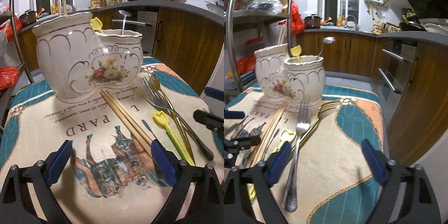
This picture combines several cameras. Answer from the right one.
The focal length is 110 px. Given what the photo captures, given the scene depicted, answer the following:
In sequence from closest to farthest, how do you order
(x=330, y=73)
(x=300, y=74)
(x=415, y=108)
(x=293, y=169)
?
(x=293, y=169)
(x=300, y=74)
(x=415, y=108)
(x=330, y=73)

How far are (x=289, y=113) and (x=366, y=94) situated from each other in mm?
203

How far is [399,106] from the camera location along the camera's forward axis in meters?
0.57

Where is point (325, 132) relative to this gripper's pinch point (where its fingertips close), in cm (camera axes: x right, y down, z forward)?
(-0.9, -0.4, 4.9)

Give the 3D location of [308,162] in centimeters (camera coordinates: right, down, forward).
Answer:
(-3.7, 7.0, 13.1)

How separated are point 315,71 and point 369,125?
0.14 m

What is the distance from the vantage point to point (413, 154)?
34.1cm

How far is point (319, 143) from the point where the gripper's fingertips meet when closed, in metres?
0.04

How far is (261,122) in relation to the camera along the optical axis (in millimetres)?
176

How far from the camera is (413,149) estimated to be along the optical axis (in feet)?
1.15

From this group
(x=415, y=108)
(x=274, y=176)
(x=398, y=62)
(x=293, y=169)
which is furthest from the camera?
(x=398, y=62)

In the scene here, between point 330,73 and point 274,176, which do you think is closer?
point 274,176

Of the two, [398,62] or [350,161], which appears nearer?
[350,161]

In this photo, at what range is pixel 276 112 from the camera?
0.20m

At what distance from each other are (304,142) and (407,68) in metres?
0.64

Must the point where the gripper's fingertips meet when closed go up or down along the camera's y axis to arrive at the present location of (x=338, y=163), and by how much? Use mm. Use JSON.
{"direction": "down", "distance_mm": 32}

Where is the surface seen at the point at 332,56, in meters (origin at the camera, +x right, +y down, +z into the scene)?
(-0.044, -0.825, 1.431)

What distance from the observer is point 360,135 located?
0.18 m

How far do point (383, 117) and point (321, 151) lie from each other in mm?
808

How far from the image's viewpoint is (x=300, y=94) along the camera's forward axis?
0.20m

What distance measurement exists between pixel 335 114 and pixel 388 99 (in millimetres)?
712

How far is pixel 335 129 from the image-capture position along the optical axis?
0.18 metres

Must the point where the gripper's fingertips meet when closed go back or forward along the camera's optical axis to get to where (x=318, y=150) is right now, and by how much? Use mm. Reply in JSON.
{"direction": "forward", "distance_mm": 21}

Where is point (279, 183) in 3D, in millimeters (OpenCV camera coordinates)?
(-72, 93, 100)

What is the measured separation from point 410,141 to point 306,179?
476mm

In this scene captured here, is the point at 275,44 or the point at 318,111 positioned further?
the point at 275,44

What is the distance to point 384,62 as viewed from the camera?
89.8cm
